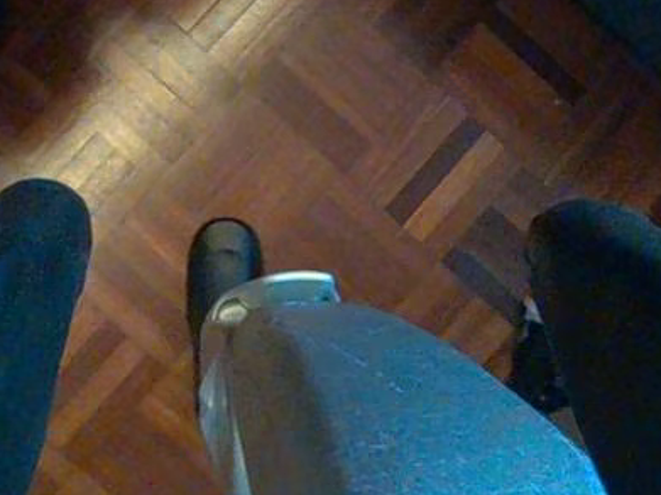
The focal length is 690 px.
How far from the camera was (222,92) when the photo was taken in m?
0.62

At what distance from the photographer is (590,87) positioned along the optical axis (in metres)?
0.66

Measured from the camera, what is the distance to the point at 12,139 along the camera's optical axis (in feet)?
1.93

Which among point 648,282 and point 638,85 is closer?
point 648,282

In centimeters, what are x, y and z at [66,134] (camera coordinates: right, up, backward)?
(-24.1, 10.2, -59.8)

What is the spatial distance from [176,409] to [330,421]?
517 mm

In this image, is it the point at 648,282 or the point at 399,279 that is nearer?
the point at 648,282

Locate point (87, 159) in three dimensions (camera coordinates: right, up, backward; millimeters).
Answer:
(-223, 79, -603)

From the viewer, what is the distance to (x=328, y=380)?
0.16m

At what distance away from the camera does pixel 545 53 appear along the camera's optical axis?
2.143ft

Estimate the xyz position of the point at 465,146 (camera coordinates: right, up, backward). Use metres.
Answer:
(0.125, 0.096, -0.653)

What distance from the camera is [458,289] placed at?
2.173 ft

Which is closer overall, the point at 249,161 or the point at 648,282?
the point at 648,282

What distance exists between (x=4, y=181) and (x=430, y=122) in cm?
39.7

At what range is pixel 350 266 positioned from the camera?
645 millimetres

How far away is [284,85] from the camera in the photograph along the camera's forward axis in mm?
625

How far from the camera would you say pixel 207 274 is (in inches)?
22.96

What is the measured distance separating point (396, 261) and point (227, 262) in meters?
0.16

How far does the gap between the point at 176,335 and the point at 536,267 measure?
55.4 cm

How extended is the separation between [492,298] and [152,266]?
31.9 cm

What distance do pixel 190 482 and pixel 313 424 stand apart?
0.53m
